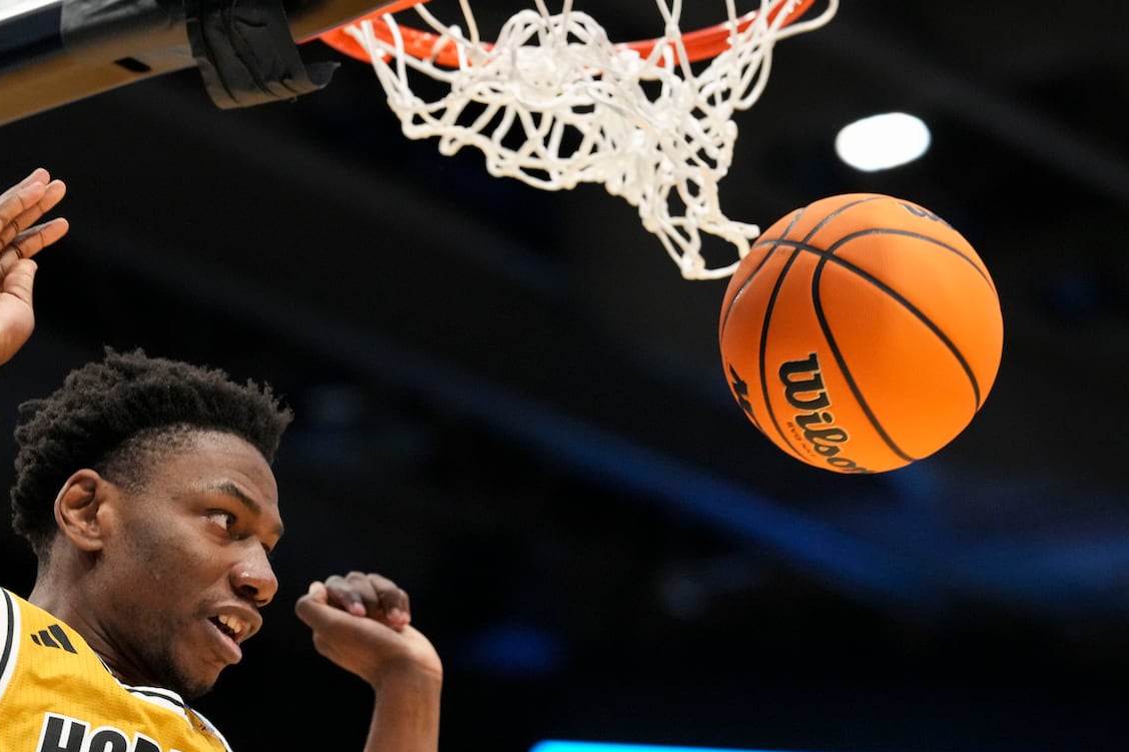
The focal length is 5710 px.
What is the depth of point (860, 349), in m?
4.801
